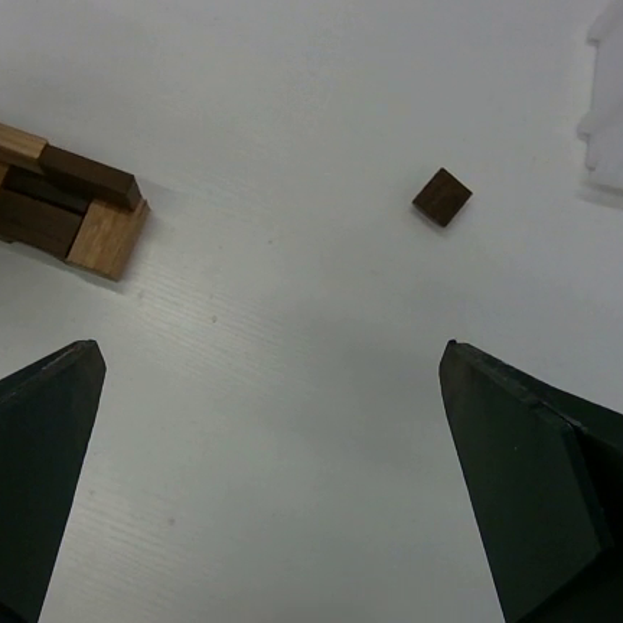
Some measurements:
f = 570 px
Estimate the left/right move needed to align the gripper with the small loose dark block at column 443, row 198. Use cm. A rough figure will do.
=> 12 cm right
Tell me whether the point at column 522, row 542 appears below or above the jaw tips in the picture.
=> Below
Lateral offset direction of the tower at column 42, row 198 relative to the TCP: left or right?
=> Left
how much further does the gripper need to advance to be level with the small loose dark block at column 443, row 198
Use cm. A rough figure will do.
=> 22 cm
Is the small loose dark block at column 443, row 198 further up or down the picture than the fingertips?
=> Up
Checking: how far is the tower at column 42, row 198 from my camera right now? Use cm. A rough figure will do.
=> 37 cm
